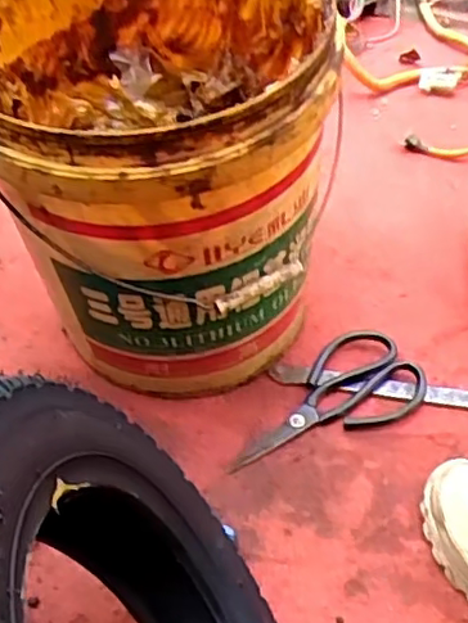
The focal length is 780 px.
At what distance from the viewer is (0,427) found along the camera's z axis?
0.339m

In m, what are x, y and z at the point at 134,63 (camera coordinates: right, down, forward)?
(-0.095, -0.238, 0.772)

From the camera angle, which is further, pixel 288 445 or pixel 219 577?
pixel 288 445

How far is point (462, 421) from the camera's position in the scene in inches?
28.13

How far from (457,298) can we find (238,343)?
259 mm

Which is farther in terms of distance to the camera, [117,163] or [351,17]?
[351,17]

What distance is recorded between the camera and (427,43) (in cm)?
112.2

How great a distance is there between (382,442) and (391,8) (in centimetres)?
78.8

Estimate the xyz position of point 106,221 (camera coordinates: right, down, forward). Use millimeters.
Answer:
(-89, -62, 552)

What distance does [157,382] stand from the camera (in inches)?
28.83

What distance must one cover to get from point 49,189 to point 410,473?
1.289 ft

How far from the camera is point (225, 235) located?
0.582 meters

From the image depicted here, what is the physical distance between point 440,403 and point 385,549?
16.0 centimetres

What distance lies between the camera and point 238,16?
0.719 metres

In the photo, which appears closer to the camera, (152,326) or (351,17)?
(152,326)

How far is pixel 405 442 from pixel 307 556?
0.471 ft

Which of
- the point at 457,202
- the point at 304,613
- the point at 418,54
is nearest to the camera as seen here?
the point at 304,613

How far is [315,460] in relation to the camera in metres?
0.697

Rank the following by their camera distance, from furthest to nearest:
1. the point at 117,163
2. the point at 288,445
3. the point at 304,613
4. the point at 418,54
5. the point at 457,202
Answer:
1. the point at 418,54
2. the point at 457,202
3. the point at 288,445
4. the point at 304,613
5. the point at 117,163

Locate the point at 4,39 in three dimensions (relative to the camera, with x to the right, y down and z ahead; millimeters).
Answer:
(-195, -231, 688)

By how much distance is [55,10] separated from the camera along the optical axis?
0.721 m

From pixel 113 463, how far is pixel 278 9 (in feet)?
1.440

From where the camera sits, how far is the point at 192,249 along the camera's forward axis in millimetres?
581
